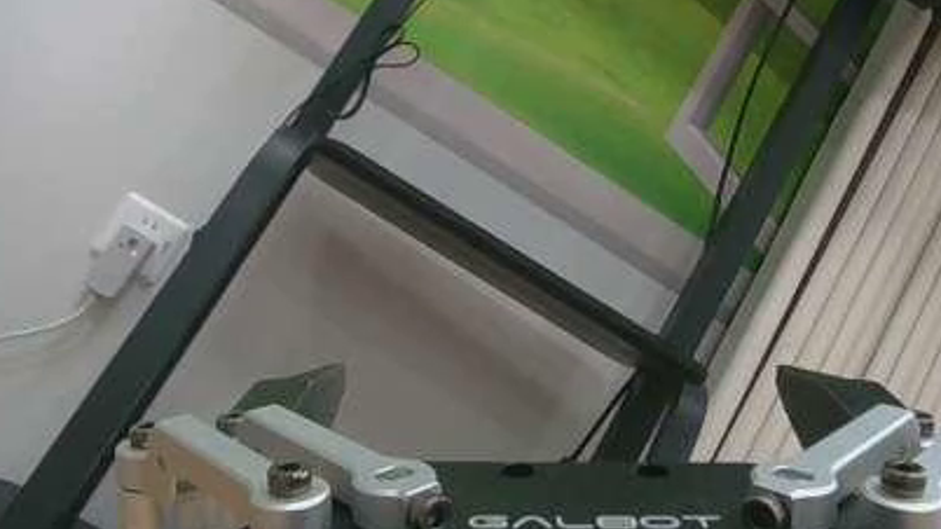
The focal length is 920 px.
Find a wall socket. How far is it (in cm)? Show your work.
Pixel: (141, 242)
Edge pixels: (104, 297), (163, 212)
Apparent size = sqrt((163 - 104)**2 + (297 - 212)**2) = 103 px
Real size ~ 12.0 cm
Depth = focal length * real size / apparent size = 920 * 12.0 / 103 = 107.2 cm
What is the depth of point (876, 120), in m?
1.239
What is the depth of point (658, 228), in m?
1.282
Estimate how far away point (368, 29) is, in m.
1.076
